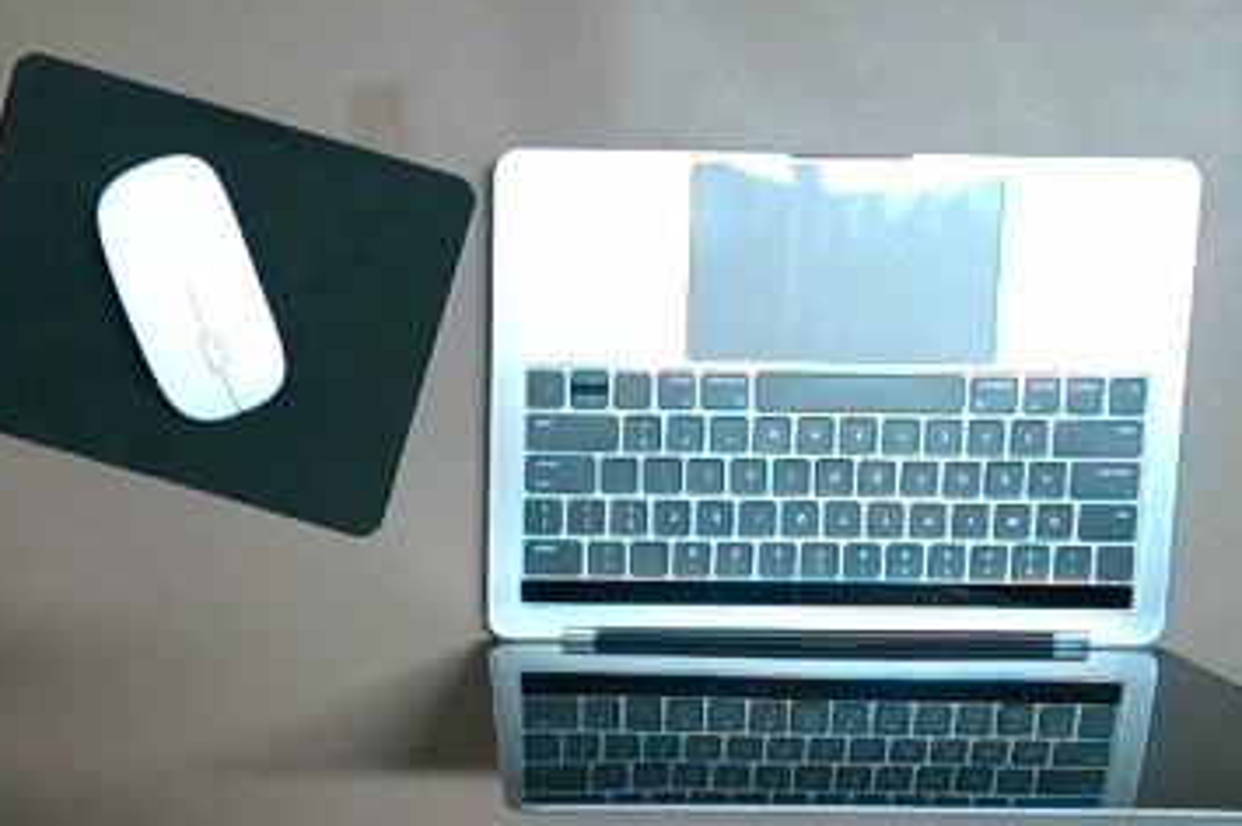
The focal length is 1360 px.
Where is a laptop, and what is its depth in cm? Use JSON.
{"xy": [834, 421], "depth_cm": 58.9}
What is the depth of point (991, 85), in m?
0.576
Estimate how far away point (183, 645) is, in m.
0.611
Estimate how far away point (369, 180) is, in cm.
58.3
